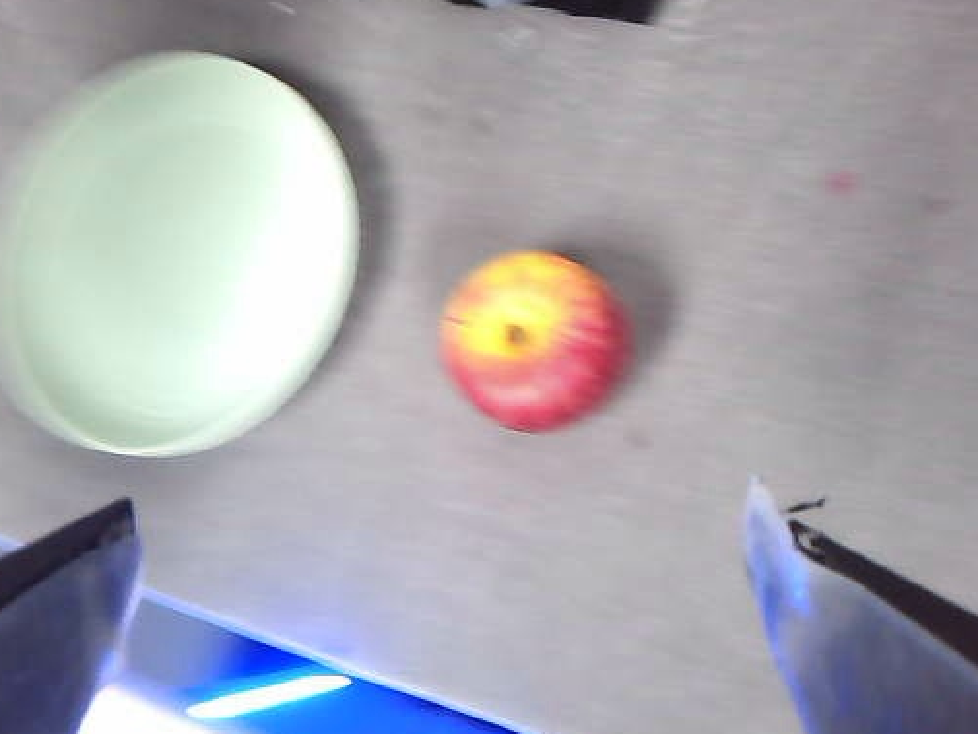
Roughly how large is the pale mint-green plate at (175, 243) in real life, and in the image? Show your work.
Physical span ~ 19.9 cm
Edge pixels: (117, 450), (231, 61)
Span in pixels = sqrt((231 - 117)**2 + (450 - 61)**2) = 405 px
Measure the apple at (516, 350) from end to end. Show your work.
Physical span ~ 6.9 cm
Edge pixels: (462, 390), (608, 285)
Span in pixels = sqrt((608 - 462)**2 + (390 - 285)**2) = 180 px
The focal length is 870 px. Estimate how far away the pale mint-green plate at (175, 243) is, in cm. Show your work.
Depth = focal length * physical span / span in pixels = 870 * 19.9 / 405 = 42.7 cm
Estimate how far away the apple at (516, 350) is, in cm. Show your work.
Depth = focal length * physical span / span in pixels = 870 * 6.9 / 180 = 33.4 cm
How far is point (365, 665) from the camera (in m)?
0.394
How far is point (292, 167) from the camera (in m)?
0.434
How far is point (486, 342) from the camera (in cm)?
33.5
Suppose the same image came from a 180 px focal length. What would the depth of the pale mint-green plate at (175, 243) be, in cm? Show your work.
Depth = focal length * physical span / span in pixels = 180 * 19.9 / 405 = 8.8 cm
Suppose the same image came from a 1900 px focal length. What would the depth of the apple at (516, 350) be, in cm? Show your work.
Depth = focal length * physical span / span in pixels = 1900 * 6.9 / 180 = 72.8 cm
